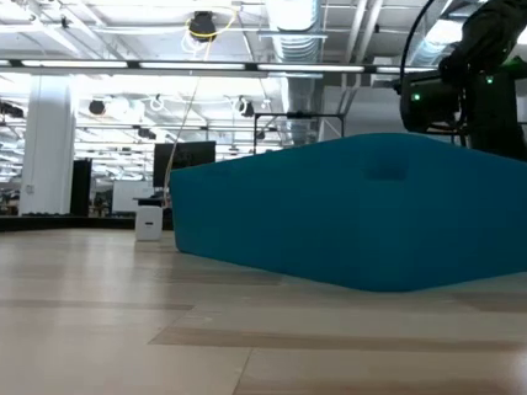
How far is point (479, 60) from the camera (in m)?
0.485
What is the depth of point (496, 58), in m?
0.479
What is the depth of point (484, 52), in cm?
46.4
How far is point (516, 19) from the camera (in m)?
0.449
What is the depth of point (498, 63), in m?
0.497
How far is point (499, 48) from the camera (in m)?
0.455
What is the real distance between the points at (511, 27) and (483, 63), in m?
0.051
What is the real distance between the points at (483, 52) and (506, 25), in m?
0.036
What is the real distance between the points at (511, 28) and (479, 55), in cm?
4.2
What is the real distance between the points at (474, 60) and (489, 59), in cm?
1.7
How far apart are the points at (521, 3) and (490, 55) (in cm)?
6.5
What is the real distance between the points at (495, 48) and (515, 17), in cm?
3.9
